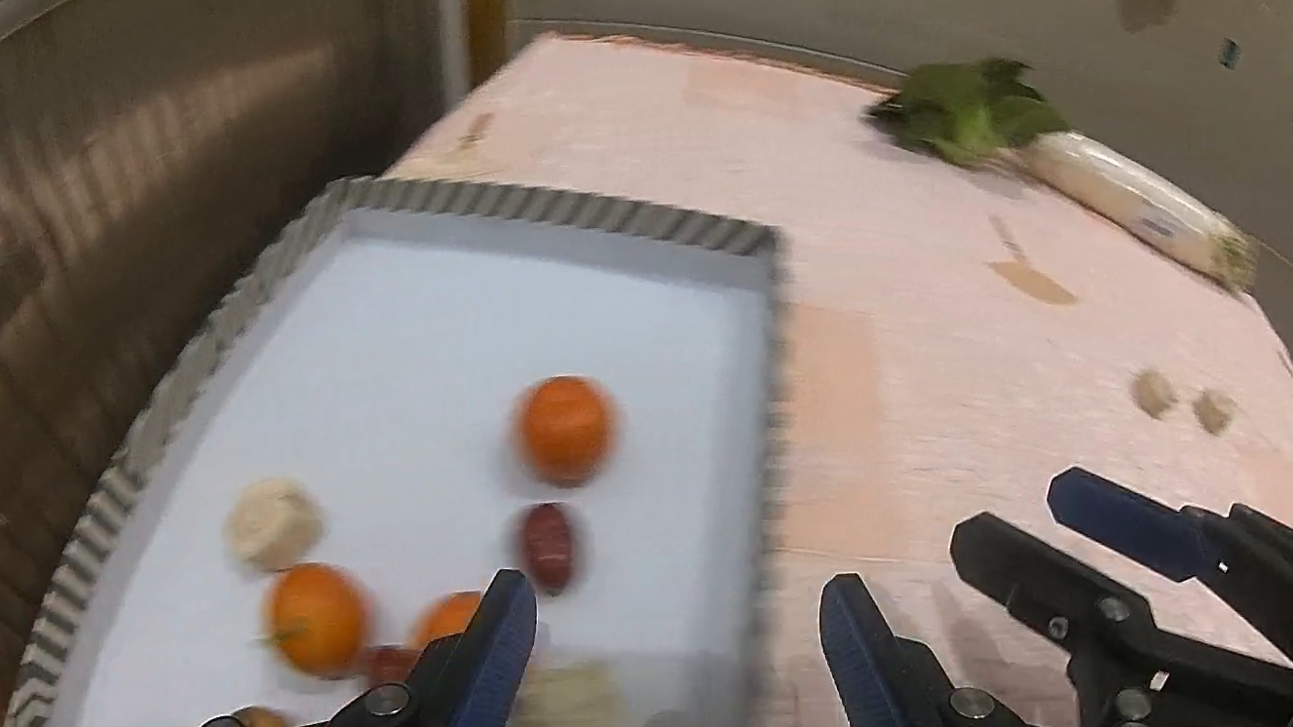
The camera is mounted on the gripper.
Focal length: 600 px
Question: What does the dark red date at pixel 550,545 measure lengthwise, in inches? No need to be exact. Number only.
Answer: 1

